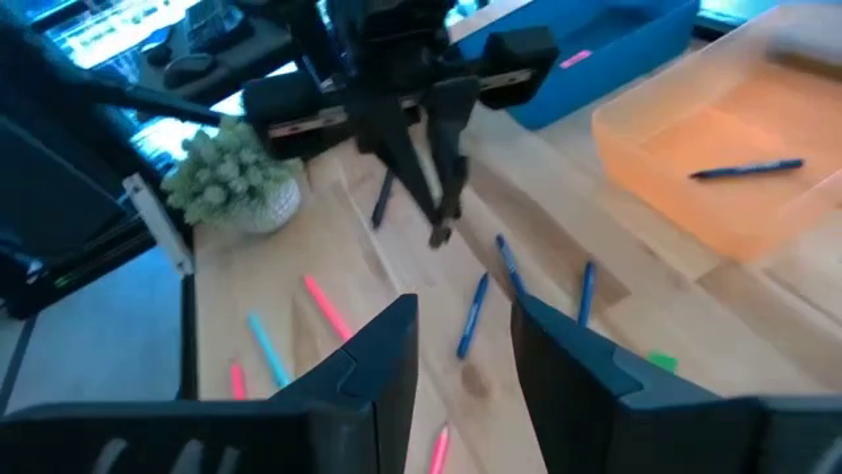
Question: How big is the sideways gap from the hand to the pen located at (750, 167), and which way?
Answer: Probably 29.0 cm right.

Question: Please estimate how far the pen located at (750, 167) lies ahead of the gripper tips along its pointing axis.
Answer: Around 30.0 cm forward.

